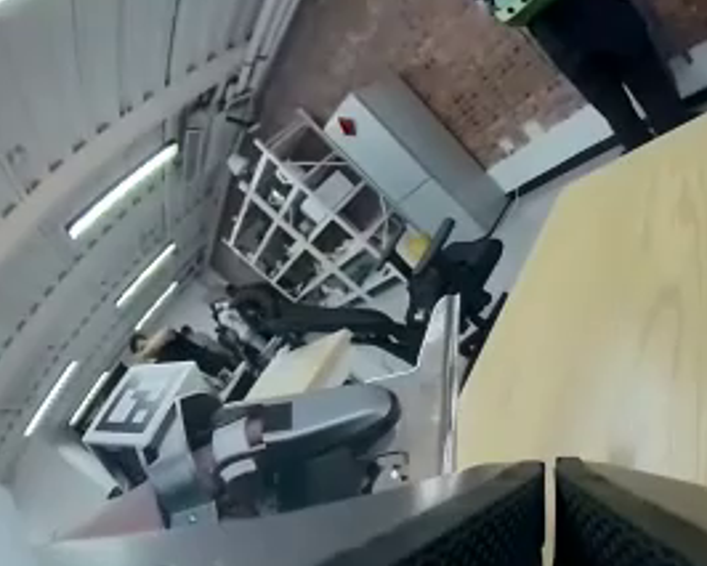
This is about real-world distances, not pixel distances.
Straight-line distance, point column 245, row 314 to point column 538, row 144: 94.9 in.
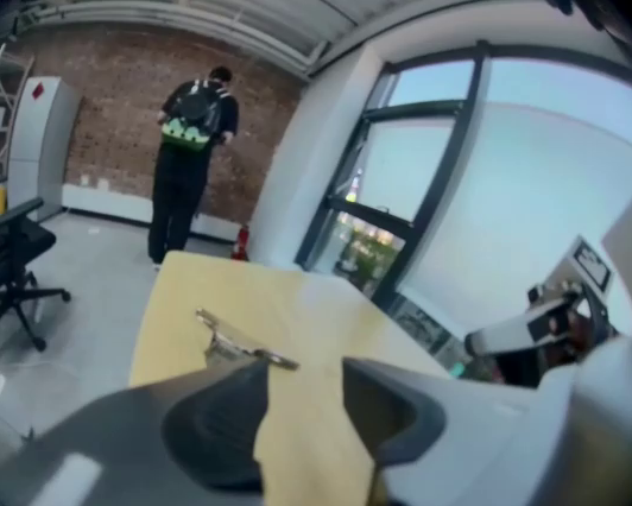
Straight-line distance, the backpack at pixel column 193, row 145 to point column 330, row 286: 46.4 in.
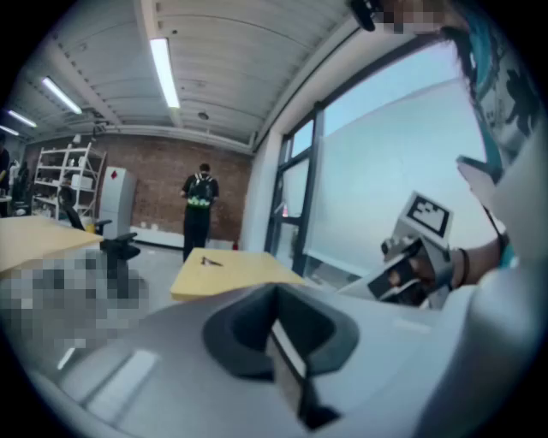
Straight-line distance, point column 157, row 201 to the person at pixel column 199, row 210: 62.2 in.
